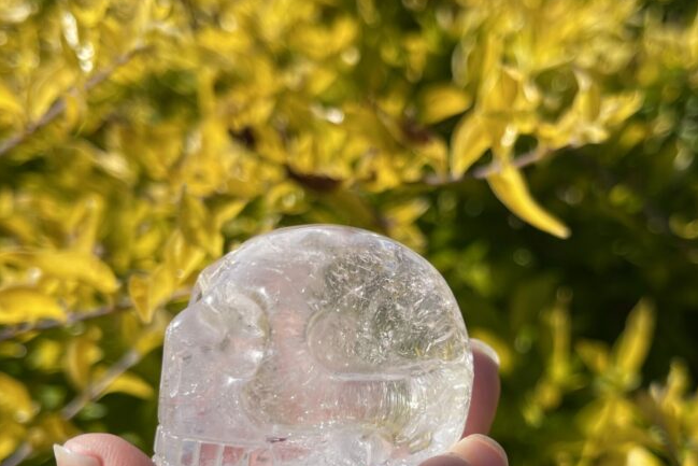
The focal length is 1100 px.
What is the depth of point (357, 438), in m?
0.166
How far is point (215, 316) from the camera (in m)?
0.155
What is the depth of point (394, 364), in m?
0.161
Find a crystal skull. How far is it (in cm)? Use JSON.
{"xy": [309, 372], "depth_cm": 15.9}
